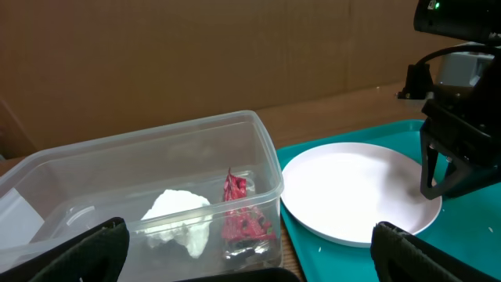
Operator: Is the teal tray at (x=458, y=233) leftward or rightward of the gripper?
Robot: right
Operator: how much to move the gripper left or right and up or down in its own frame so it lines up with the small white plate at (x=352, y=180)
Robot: right: 139 mm, down: 127 mm
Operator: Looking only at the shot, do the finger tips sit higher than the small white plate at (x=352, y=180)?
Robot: no
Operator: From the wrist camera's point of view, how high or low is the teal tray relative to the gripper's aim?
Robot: down: 127 mm
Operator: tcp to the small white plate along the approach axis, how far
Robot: around 217 mm
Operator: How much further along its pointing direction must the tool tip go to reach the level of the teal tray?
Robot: around 121 mm
